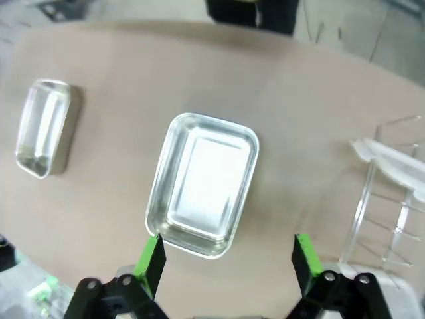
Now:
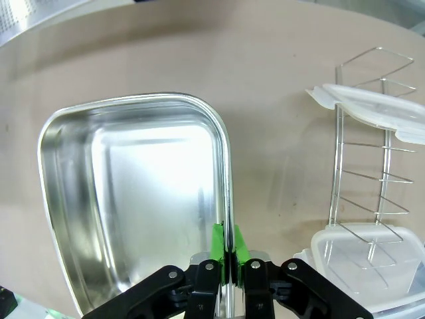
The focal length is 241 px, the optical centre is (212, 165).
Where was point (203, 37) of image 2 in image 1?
[271, 73]
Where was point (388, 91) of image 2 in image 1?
[418, 156]
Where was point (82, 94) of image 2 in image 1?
[151, 93]
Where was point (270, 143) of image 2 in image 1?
[307, 179]
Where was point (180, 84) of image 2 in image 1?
[243, 109]
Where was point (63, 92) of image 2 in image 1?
[133, 86]
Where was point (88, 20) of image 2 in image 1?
[170, 27]
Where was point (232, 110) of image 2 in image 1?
[282, 143]
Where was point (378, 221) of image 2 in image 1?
[382, 270]
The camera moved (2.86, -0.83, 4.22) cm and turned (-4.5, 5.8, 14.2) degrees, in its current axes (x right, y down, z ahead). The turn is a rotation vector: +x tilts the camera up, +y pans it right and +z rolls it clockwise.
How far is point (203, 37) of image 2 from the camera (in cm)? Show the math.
Match in image 1: (271, 73)
Lens distortion: too large to triangulate
Depth by eye: about 30.4 cm
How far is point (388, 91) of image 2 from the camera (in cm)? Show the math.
Match in image 1: (418, 156)
Lens distortion: too large to triangulate
Depth by eye: about 29.1 cm
